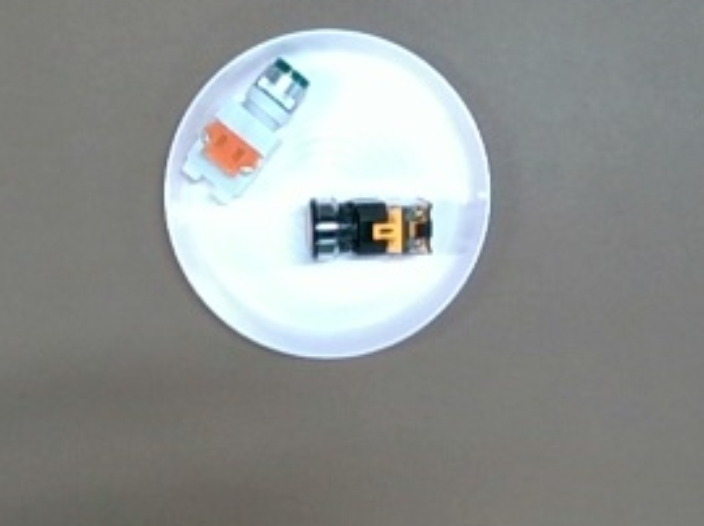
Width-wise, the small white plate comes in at 19 cm.
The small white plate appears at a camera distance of 59 cm.
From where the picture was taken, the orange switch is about 55 cm away.
